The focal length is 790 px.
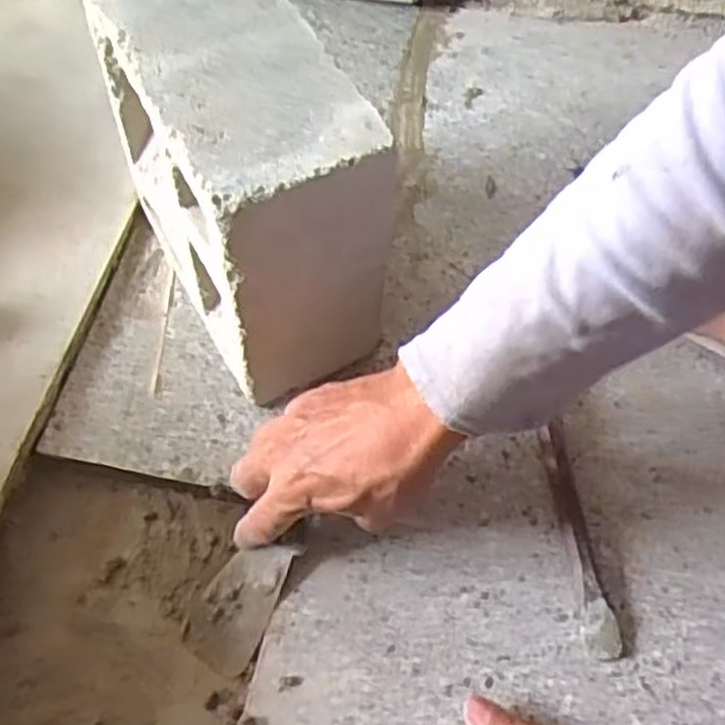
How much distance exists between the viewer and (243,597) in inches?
18.42

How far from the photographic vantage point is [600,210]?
0.323 metres

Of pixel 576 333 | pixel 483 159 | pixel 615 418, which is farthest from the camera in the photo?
pixel 483 159

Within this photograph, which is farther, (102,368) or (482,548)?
(102,368)

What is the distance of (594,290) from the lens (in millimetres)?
329

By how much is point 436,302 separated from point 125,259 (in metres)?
0.231

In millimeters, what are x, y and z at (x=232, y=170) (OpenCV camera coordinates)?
(-61, -90, 369)

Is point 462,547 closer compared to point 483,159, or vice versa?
point 462,547

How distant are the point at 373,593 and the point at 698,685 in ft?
0.623

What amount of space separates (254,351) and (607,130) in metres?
0.384

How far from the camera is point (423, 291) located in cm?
58.0

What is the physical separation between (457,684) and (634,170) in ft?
0.966

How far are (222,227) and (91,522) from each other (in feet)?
0.785

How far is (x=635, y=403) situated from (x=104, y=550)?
36.2 cm

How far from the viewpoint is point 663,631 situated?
0.463 meters

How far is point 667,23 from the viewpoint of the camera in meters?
0.723

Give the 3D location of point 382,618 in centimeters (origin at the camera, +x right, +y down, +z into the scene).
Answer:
(1.1, 15.0, 46.4)

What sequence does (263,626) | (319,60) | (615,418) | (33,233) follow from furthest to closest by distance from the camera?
1. (33,233)
2. (615,418)
3. (263,626)
4. (319,60)

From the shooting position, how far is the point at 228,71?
403mm

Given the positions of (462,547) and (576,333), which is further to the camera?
(462,547)

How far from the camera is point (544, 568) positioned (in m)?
0.480

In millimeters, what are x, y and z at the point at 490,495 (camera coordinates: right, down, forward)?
(82, 85, 503)

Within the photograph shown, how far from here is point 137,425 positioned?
51.8 centimetres
